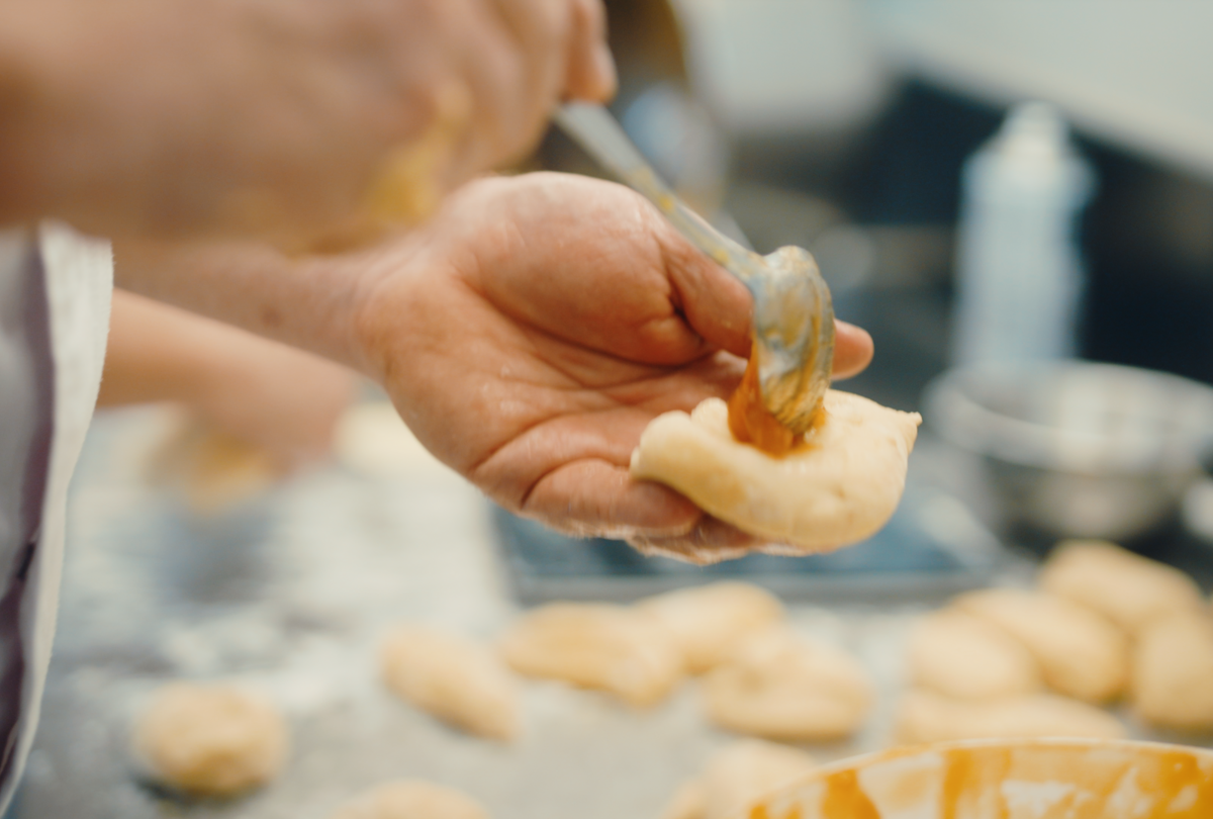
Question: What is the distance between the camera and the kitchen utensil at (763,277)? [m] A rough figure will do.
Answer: About 0.43 meters.

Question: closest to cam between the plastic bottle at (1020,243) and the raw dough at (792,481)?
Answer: Going with the raw dough.

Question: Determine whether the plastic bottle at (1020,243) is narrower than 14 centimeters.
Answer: Yes.

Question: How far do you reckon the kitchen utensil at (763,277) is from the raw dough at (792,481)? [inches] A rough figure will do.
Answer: Around 3 inches.

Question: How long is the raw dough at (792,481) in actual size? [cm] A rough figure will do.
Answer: 8 centimeters.

